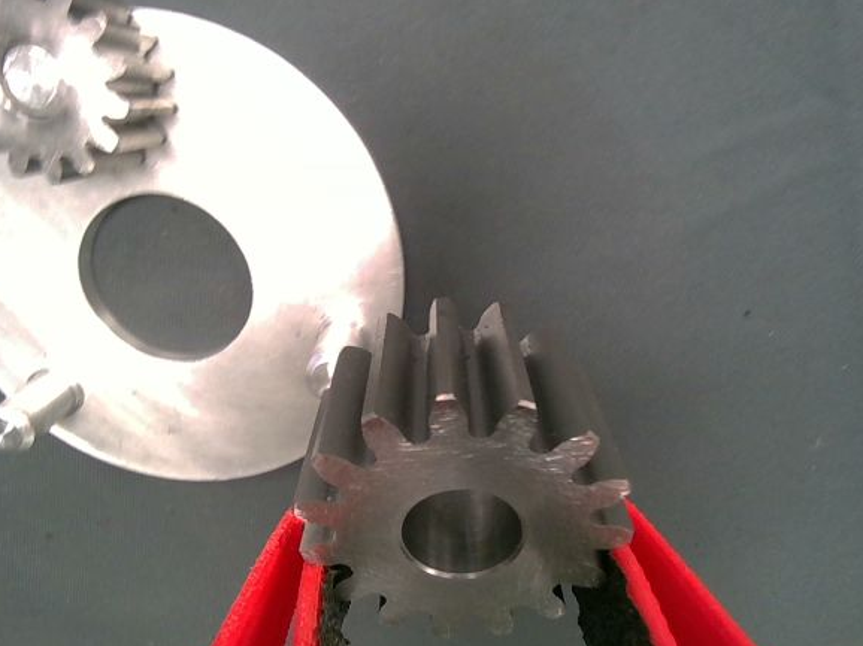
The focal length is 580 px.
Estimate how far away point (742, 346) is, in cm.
17.2
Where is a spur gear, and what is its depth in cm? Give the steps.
Location: (460, 485)
Opposite edges: (302, 472), (620, 461)
Size in the image = √((620 - 302)² + (472 - 461)²) = 318 px
Actual size ≈ 3.9 cm
Distance = focal length · actual size / size in the image = 580 · 3.9 / 318 = 7.1 cm
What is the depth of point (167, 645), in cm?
22.8
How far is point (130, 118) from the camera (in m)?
0.12
